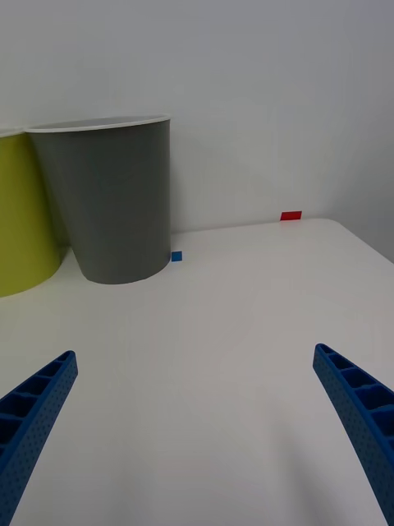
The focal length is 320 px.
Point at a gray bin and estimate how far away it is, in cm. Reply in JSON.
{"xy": [111, 201], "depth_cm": 45.2}
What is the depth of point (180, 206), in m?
0.659
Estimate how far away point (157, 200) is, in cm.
48.4
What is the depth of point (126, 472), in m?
0.261
